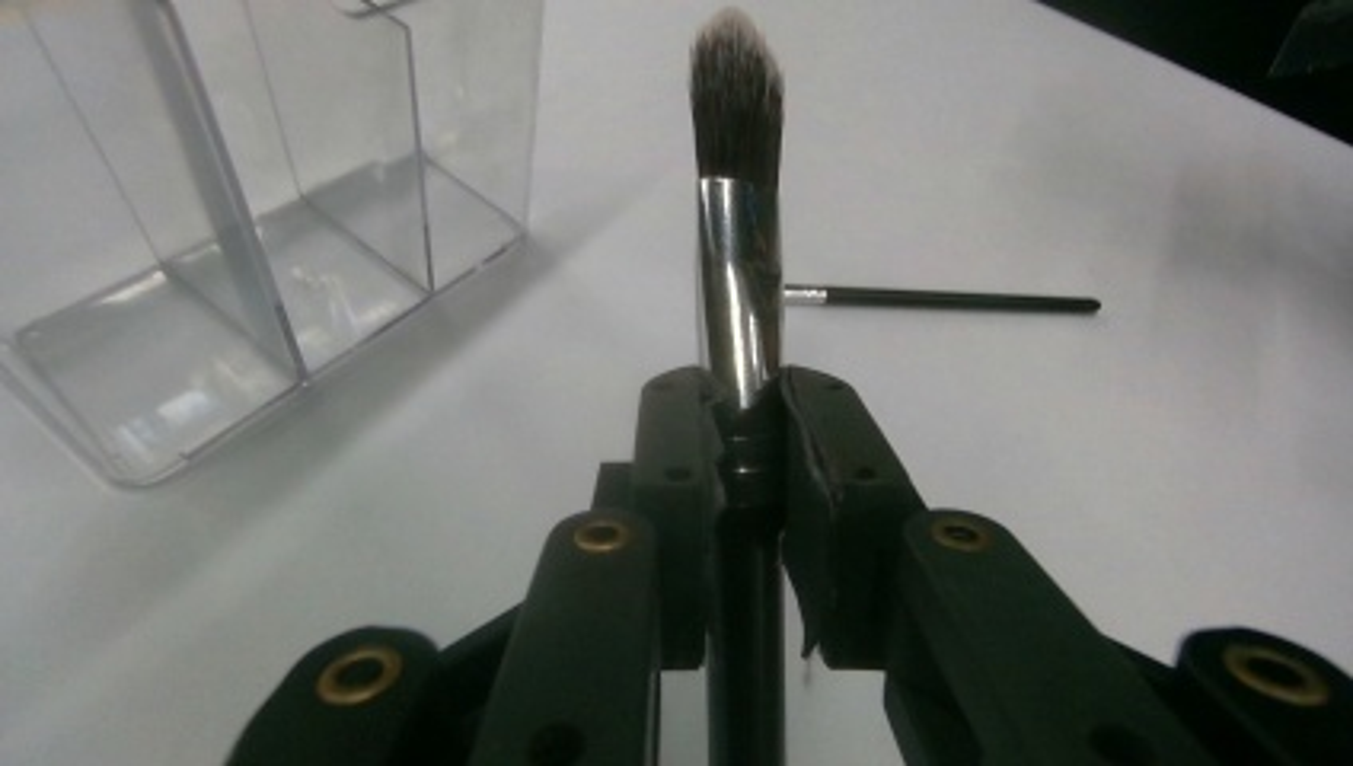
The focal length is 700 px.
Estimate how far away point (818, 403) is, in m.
0.088
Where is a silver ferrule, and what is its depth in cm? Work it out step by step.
Pixel: (738, 279)
Edge pixels: (738, 183), (738, 406)
Apparent size = 406 - 183 = 223 px
Physical size ~ 2.8 cm
Depth = focal length * physical size / apparent size = 700 * 2.8 / 223 = 8.8 cm
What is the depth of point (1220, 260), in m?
0.304
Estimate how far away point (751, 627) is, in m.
0.087
